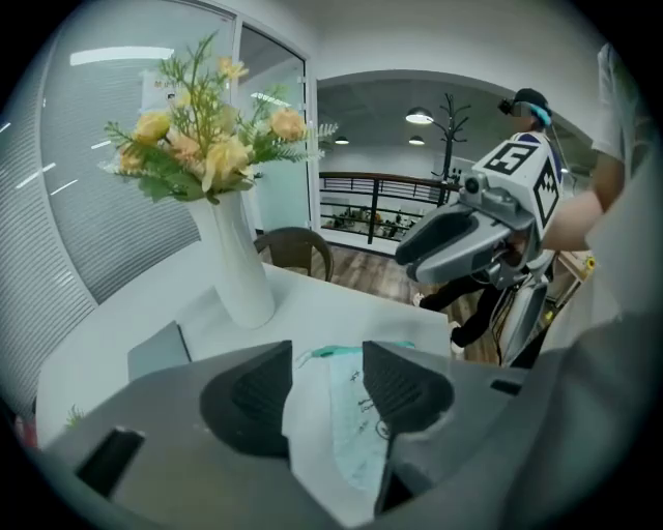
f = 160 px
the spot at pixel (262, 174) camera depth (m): 1.73
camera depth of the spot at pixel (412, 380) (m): 0.05
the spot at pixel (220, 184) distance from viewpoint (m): 0.13
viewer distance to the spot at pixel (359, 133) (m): 2.77
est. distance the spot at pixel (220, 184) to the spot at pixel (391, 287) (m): 1.53
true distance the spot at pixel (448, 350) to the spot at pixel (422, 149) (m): 3.79
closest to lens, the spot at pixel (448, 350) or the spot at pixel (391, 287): spot at pixel (448, 350)
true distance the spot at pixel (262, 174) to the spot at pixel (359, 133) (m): 2.51
